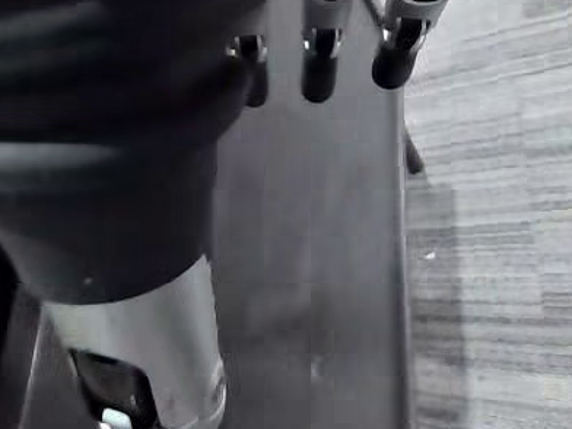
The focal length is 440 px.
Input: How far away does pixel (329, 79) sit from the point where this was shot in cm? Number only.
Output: 16.1
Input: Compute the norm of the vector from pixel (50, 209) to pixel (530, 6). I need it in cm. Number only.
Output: 76.4
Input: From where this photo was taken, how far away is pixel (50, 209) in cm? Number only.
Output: 5.1
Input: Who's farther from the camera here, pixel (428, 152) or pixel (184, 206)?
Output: pixel (428, 152)
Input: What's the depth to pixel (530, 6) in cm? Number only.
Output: 64.3
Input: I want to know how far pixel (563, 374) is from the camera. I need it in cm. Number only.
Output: 54.5
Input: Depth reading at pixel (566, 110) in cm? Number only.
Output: 59.5
